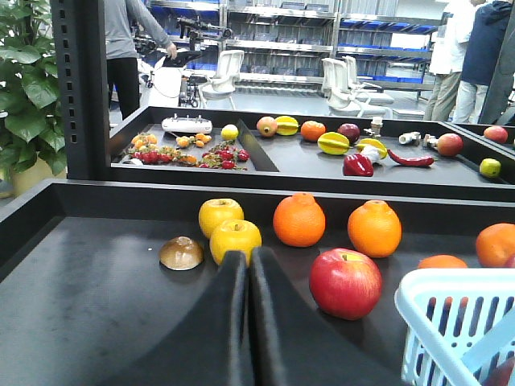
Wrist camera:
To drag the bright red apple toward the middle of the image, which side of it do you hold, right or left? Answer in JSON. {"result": "left"}
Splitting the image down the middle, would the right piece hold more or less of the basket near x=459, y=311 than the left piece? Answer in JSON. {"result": "more"}
